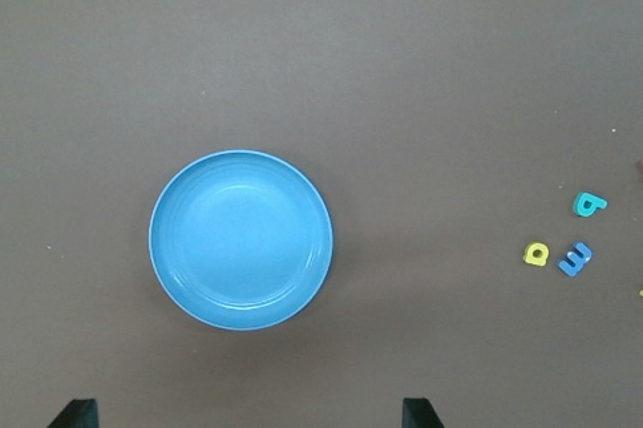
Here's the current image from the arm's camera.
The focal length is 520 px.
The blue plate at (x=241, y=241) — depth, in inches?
22.6

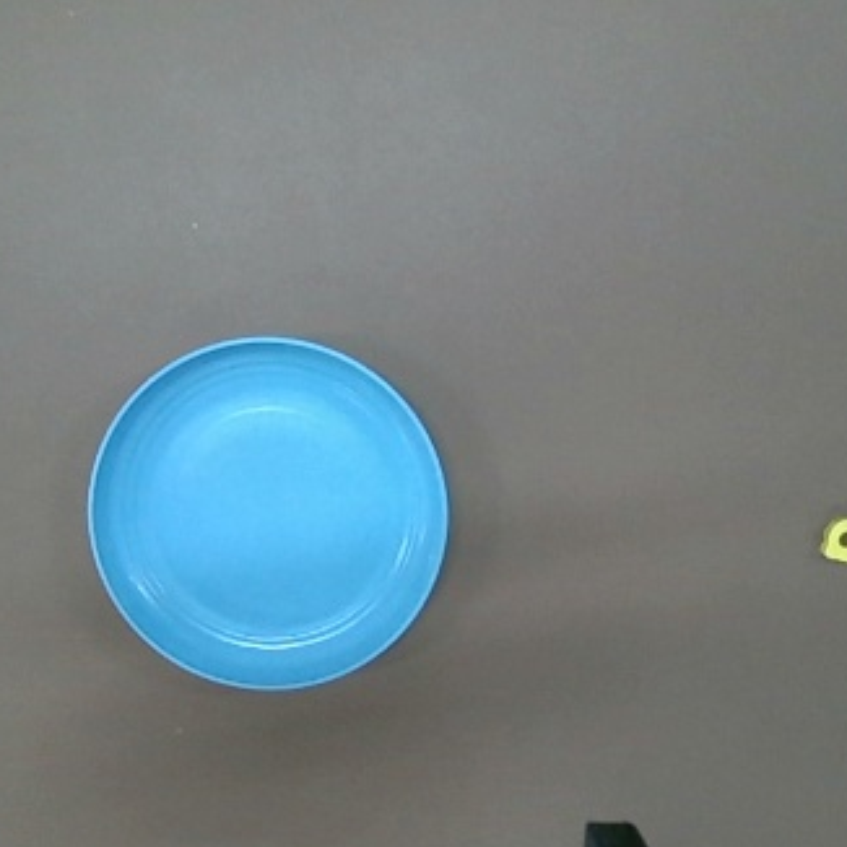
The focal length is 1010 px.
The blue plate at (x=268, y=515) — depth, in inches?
22.5

